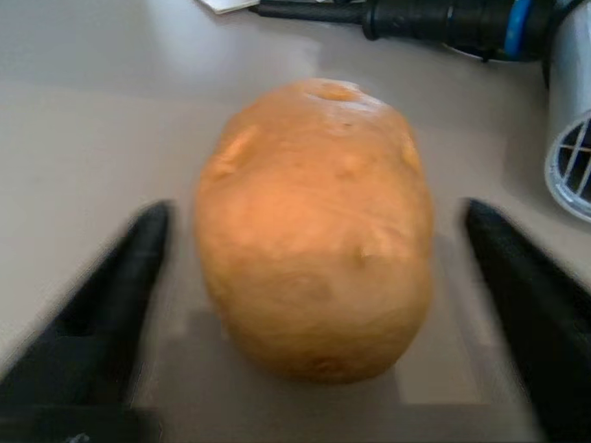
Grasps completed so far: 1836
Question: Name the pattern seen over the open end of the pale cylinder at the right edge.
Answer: A grid of crossing bars

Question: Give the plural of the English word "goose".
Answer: Geese

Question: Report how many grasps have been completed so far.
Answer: 1836 grasps

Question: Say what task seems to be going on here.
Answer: The gripper seems to be about to pick up, or put down, the lumpy orange-brown object.

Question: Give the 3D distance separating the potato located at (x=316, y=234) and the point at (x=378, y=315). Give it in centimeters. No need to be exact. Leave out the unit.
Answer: 2

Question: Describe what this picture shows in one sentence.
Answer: A lumpy, orange-brown object that looks like a potato sits on a plain greyish-beige surface between two blurry dark gripper fingers, with a black cable-like item and a pale cylinder with a grille at the top right.

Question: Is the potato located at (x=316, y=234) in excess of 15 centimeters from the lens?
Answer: no

